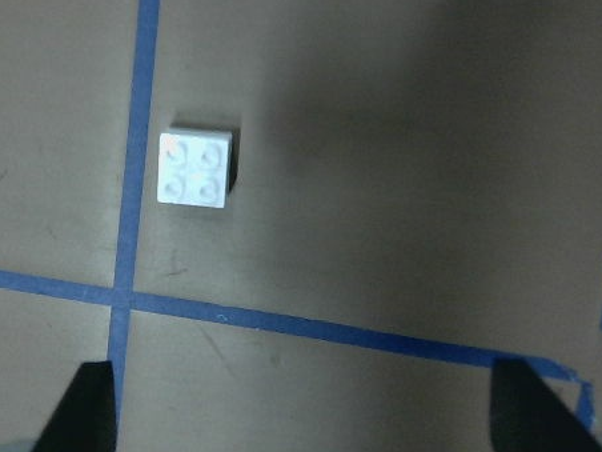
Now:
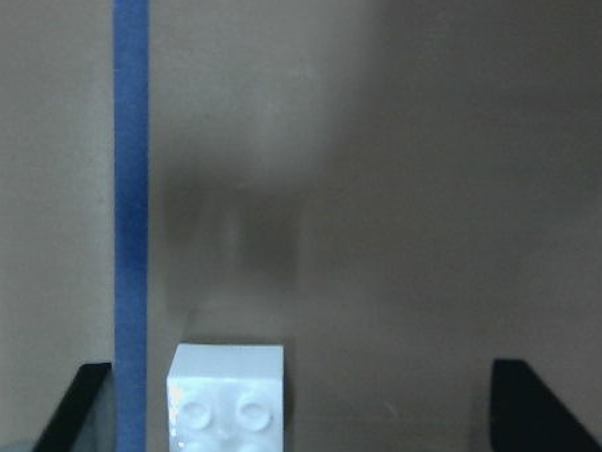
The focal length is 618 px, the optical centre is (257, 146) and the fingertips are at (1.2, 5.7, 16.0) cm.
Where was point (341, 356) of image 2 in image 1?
[267, 143]
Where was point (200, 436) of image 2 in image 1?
[176, 173]
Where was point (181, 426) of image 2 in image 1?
[166, 165]
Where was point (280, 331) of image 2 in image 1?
[231, 124]
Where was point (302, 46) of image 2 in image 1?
out of view
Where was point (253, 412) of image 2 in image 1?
[209, 159]
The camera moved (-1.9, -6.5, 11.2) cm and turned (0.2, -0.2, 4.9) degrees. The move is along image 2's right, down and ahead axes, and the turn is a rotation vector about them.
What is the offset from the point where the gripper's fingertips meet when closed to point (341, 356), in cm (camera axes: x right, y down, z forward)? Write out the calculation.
Same point in image 1: (267, 143)
Lens distortion: small
Without the rotation = (267, 143) rotated by (-0.2, 0.2, -4.9) degrees = (269, 144)
Disparity in y = 144 − 356 = -212 px
Pixels from centre = 144 − 146 = -2 px
Depth = (focal length × move down − pixels from centre × move ahead) ÷ disparity = (618 × (-6.5) − (-2) × 11.2) ÷ (-212) = (-4017 − (-22.4)) ÷ (-212) = -3994.6 ÷ (-212) = 18.8 cm
Right of the camera = (x − centre x) × depth ÷ focal length = (341 − 257) × 18.8 ÷ 618 = 2.6 cm
Down from the camera = (y − centre y) × depth ÷ focal length = (356 − 146) × 18.8 ÷ 618 = 6.4 cm
Offset = (right, down, depth) − fingertips = (2.6, 6.4, 18.8) − (1.2, 5.7, 16.0) = (1.4, 0.7, 2.8) cm
Would the fingertips close on that exact spot? no
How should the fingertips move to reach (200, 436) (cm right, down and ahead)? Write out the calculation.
Same point in image 1: (176, 173)
Lens distortion: small
Without the rotation = (176, 173) rotated by (-0.2, 0.2, -4.9) degrees = (181, 182)
Disparity in y = 182 − 436 = -254 px
Pixels from centre = 182 − 146 = 36 px
Depth = (focal length × move down − pixels from centre × move ahead) ÷ disparity = (618 × (-6.5) − 36 × 11.2) ÷ (-254) = (-4017 − 403.2) ÷ (-254) = -4420.2 ÷ (-254) = 17.4 cm
Right of the camera = (x − centre x) × depth ÷ focal length = (200 − 257) × 17.4 ÷ 618 = -1.6 cm
Down from the camera = (y − centre y) × depth ÷ focal length = (436 − 146) × 17.4 ÷ 618 = 8.2 cm
Offset = (right, down, depth) − fingertips = (-1.6, 8.2, 17.4) − (1.2, 5.7, 16.0) = (-2.8, 2.5, 1.4) cm
Would the fingertips close on that exact spot? no
